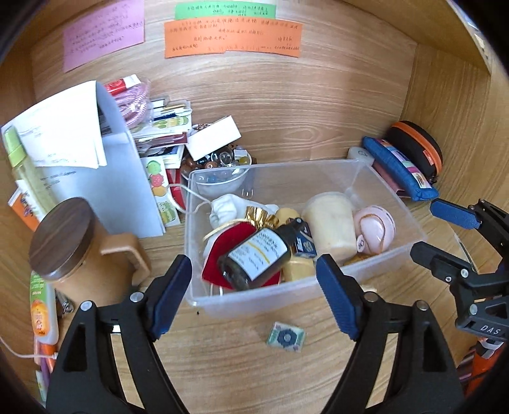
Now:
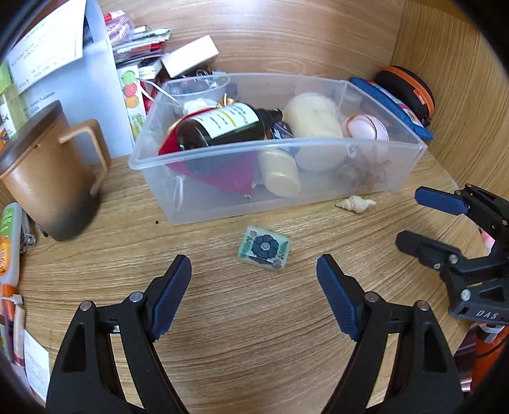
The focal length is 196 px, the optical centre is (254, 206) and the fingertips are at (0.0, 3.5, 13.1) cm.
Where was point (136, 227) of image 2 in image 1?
[180, 316]
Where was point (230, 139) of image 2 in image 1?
[265, 273]
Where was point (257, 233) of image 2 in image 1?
[281, 327]
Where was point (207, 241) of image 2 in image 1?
[241, 330]
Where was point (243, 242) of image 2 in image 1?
[271, 335]
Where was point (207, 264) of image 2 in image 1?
[242, 348]
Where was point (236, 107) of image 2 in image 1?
[268, 239]
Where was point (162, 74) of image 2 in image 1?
[184, 154]
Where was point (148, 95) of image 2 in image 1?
[174, 183]
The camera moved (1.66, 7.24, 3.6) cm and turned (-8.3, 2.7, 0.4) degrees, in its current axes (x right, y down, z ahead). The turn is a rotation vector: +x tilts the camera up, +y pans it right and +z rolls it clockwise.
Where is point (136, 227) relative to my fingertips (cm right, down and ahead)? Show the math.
Match in image 1: (180, 316)
Lens distortion: too large to triangulate
Depth by eye ≈ 14.9 cm
Right of the camera ≈ -10.3 cm
Down from the camera ≈ 1.9 cm
Offset = (right, down, depth) − fingertips = (-10.3, 1.9, 14.9) − (0.0, 3.5, 13.1) = (-10.3, -1.6, 1.8) cm
Between the fingers? no
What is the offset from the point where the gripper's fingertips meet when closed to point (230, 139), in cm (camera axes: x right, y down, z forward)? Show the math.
Match in image 1: (265, 273)
Lens distortion: small
Corrected for the turn = (265, 273) rotated by (8.3, -2.7, -0.4) degrees = (256, 242)
Parallax in y = 242 − 139 = 103 px
Pixels from centre = 242 − 206 = 36 px
Depth = (focal length × move down − pixels from centre × move ahead) ÷ parallax = (196 × 7.24 − 36 × 3.6) ÷ 103 = (1419.04 − 129.6) ÷ 103 = 1289.44 ÷ 103 = 12.5 cm
Right of the camera ≈ -1.6 cm
Down from the camera ≈ -4.5 cm
Offset = (right, down, depth) − fingertips = (-1.6, -4.5, 12.5) − (0.0, 3.5, 13.1) = (-1.6, -8.0, -0.6) cm
Between the fingers? no
